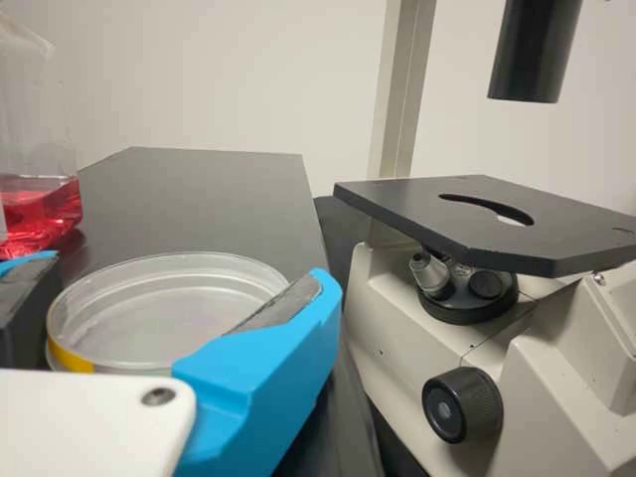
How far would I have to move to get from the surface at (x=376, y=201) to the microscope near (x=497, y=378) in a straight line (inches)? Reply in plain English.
~5.8 inches
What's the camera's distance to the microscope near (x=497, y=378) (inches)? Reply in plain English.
Maybe 11.3 inches.
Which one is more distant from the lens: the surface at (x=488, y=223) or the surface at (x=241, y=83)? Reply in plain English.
It's the surface at (x=241, y=83).
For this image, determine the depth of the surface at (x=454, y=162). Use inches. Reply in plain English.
Around 45.2 inches.
